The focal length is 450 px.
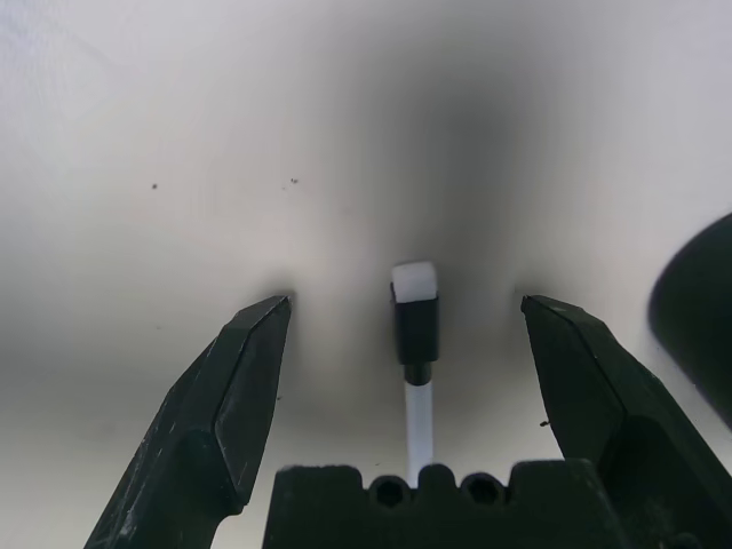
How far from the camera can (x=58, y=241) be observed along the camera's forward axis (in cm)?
11.1

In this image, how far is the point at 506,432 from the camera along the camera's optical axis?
0.535 feet

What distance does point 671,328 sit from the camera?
0.131 metres

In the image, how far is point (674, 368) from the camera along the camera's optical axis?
149mm

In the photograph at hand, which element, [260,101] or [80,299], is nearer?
[260,101]

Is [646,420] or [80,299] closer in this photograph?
[646,420]

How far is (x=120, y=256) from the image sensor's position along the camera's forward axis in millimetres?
114

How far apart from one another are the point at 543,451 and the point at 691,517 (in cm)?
11.2

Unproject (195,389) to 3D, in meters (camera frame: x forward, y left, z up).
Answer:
(0.080, 0.029, -0.021)

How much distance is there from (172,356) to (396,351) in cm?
6.7

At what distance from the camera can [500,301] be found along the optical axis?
0.429ft

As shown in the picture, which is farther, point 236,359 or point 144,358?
point 144,358

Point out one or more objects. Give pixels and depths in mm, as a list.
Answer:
- pen [415, 333]: 124 mm

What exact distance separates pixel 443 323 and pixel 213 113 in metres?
0.084

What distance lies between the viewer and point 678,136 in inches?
4.21

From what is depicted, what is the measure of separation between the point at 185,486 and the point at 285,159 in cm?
6.9

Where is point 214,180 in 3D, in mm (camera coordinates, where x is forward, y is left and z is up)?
(105, 34, 22)

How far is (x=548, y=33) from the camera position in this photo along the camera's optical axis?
3.66 inches
